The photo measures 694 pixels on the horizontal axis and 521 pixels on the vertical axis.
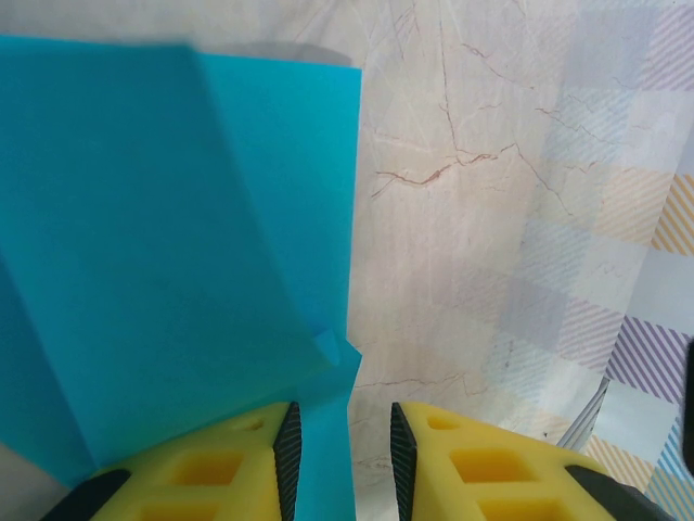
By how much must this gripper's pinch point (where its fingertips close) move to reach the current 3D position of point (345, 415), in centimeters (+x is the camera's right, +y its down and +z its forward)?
(0.0, 0.2, 1.1)

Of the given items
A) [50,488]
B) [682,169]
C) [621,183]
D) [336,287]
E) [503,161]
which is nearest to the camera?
[50,488]

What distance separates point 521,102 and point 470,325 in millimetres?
76

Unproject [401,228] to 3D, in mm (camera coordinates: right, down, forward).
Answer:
(15, -8, 104)

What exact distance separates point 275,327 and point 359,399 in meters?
0.04

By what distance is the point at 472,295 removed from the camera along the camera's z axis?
0.15 metres

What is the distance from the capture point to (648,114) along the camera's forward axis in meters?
0.27

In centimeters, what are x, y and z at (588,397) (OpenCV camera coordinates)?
(26.8, 14.7, 45.7)

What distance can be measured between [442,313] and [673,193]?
489 millimetres

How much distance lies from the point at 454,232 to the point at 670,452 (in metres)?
0.59

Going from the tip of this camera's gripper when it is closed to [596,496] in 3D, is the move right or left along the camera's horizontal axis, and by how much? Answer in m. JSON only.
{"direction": "right", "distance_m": 0.033}

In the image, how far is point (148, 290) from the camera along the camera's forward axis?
0.199 ft

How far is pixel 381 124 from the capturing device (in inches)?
3.46

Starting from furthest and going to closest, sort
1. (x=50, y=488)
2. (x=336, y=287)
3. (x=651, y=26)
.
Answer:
1. (x=651, y=26)
2. (x=336, y=287)
3. (x=50, y=488)

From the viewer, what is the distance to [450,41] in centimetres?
9.7

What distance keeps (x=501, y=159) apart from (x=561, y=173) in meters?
0.06

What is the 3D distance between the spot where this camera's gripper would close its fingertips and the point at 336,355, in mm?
15

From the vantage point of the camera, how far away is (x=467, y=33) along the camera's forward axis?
0.329ft

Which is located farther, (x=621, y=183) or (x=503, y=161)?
(x=621, y=183)

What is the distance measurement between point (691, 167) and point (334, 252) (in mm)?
542

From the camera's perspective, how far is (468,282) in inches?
5.61

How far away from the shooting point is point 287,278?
79 millimetres

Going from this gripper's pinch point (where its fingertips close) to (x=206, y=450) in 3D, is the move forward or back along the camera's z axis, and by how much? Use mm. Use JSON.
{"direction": "back", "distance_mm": 23}

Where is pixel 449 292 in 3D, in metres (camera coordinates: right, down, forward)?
(0.034, 0.010, 0.134)

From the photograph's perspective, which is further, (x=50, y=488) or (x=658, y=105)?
(x=658, y=105)

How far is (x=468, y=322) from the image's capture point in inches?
6.01

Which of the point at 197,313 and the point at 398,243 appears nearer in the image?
the point at 197,313
